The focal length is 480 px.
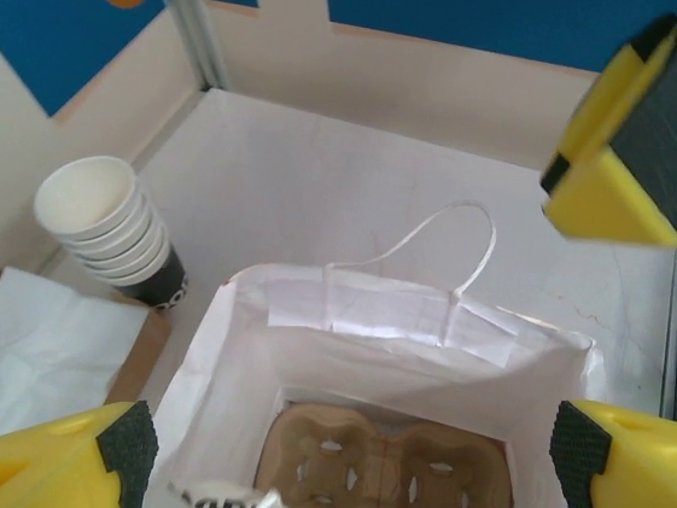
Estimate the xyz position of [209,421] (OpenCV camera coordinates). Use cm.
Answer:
(-7.7, 10.0, 28.4)

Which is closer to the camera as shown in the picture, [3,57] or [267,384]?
[267,384]

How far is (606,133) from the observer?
13.8 centimetres

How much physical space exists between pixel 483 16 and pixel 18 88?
1.774ft

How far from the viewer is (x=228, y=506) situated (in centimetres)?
22.4

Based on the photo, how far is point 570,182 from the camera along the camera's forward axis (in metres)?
0.147

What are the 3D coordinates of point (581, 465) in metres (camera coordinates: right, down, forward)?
(0.043, 0.037, 0.083)

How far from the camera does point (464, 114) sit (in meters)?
0.672

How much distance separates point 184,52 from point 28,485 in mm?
805

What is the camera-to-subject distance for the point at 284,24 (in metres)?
0.677

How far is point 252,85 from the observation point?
31.46 inches

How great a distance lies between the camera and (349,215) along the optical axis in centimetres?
62.0

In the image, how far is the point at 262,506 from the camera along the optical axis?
0.219m

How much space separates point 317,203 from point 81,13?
0.370 meters

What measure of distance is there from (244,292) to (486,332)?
0.144 metres

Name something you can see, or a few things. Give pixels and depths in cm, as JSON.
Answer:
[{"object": "brown cup carrier", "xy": [385, 477], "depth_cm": 41.3}]

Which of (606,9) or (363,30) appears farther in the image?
(363,30)

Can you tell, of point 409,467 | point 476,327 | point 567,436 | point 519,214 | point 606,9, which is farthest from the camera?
point 519,214
